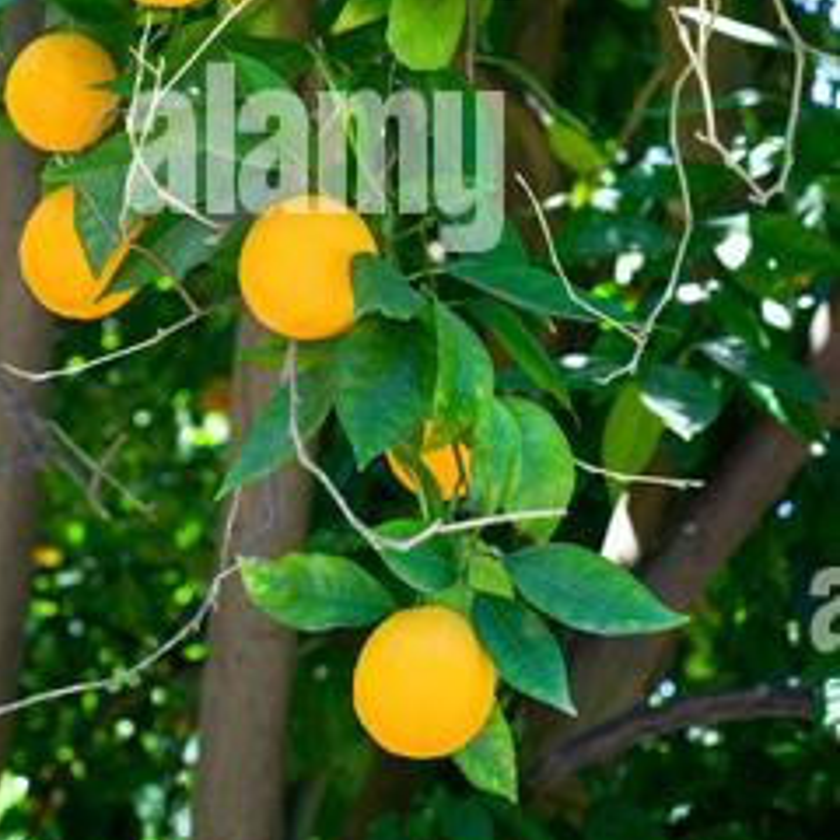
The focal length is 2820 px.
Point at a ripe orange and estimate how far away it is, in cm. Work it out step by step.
Location: (421, 684)
Edge pixels: (418, 757), (428, 607)
Span in pixels = sqrt((428 - 418)**2 + (757 - 607)**2) = 150 px
Actual span ~ 7.1 cm
Distance from the camera = focal length * actual span / span in pixels = 2820 * 7.1 / 150 = 133.5 cm
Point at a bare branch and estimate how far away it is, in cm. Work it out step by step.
Location: (670, 726)
Edge pixels: (526, 775), (813, 684)
Span in pixels = sqrt((813 - 526)**2 + (775 - 684)**2) = 301 px
Actual span ~ 22.6 cm
Distance from the camera = focal length * actual span / span in pixels = 2820 * 22.6 / 301 = 211.7 cm
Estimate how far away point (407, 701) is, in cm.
131.6
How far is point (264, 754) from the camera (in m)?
2.155
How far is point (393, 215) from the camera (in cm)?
143.6
